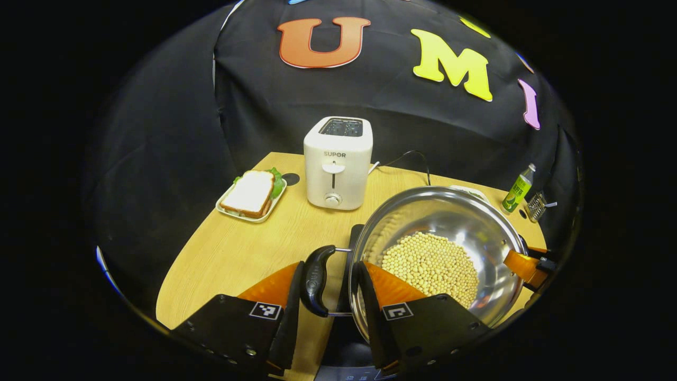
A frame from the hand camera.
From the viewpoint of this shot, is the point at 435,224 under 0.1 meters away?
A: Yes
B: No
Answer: B: No
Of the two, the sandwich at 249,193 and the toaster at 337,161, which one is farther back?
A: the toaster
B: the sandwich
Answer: B: the sandwich
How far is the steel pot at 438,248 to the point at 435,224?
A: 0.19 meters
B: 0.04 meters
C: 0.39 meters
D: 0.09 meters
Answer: B: 0.04 meters
